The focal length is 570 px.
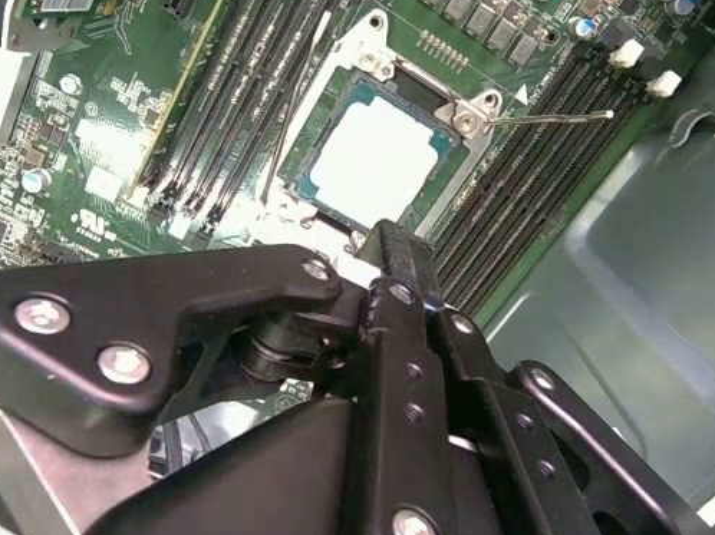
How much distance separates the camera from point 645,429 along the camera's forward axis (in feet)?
0.562

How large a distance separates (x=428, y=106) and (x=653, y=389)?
0.138m

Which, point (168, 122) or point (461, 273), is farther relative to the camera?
point (461, 273)

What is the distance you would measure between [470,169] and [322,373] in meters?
0.161

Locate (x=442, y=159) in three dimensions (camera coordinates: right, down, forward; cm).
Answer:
(3.7, -4.6, 24.6)

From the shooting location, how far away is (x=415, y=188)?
0.809 feet

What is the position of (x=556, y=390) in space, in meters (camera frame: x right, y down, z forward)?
(0.041, 0.026, 0.116)

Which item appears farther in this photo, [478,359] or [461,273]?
[461,273]

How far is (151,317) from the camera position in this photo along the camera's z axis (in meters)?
0.079

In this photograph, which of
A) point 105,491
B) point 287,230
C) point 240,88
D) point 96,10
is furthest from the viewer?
point 287,230

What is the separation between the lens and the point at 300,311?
0.109m

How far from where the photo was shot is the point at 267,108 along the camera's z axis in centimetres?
23.6

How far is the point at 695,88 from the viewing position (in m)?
0.232

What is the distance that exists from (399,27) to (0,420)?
8.14 inches

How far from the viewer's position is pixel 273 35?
226mm

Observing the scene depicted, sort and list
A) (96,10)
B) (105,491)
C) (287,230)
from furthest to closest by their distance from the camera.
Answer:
1. (287,230)
2. (96,10)
3. (105,491)

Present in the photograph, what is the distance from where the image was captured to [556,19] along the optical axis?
22.9cm

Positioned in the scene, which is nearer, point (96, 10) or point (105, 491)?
point (105, 491)

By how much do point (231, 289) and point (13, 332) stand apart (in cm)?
3.6

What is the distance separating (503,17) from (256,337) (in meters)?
0.177

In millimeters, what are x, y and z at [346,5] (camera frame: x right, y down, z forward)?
(-4, -102, 224)

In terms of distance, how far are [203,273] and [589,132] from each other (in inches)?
8.04

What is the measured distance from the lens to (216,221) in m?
0.257
